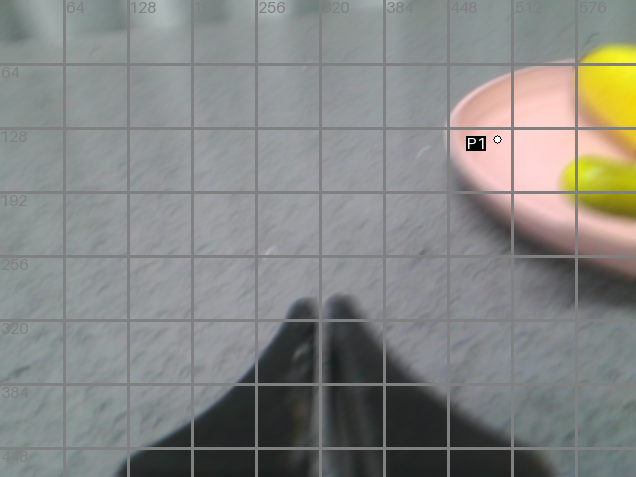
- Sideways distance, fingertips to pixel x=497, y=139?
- 4.0 inches to the right.
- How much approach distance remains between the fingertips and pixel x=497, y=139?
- 6.7 inches.
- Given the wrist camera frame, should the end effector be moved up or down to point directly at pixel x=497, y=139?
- Up.
